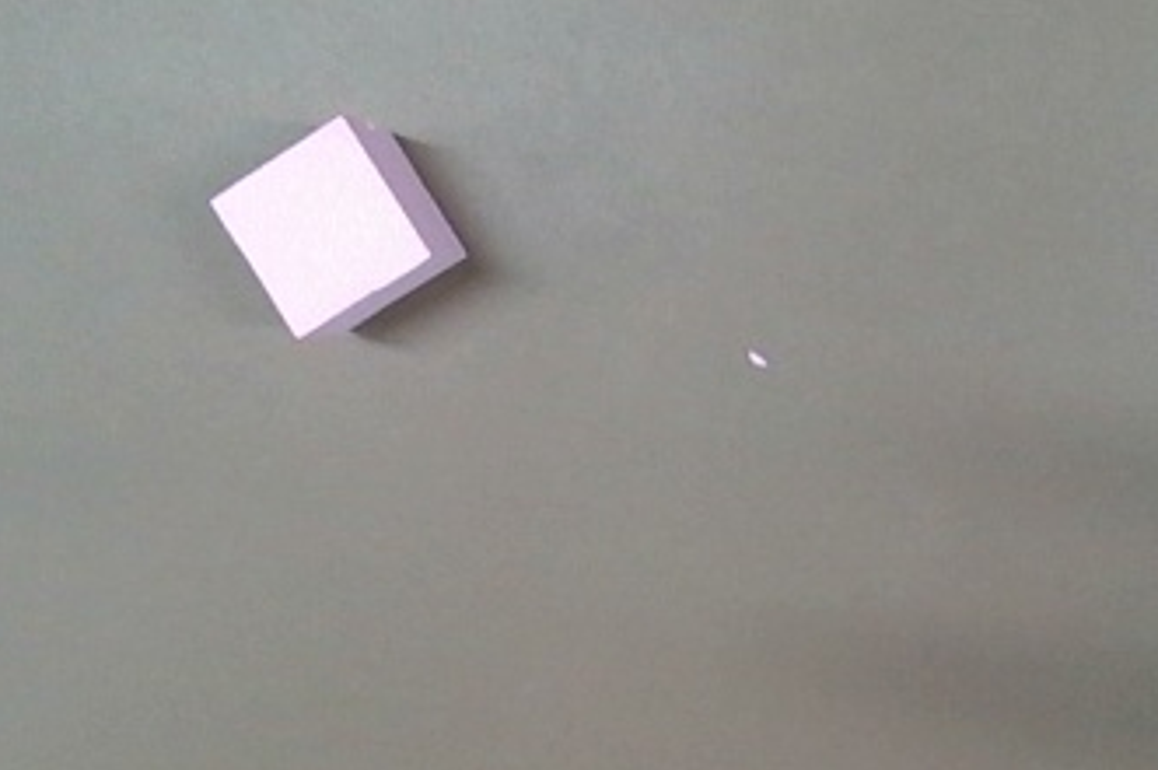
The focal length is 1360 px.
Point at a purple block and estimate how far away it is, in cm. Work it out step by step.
Position in the image: (341, 232)
Endpoints: (260, 276), (417, 177)
Apparent size = sqrt((417 - 260)^2 + (276 - 177)^2) = 186 px
Real size: about 7.1 cm
Distance from the camera = focal length * real size / apparent size = 1360 * 7.1 / 186 = 51.9 cm
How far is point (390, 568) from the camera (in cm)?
58.7
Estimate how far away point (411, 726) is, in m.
0.601
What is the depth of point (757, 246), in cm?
55.2
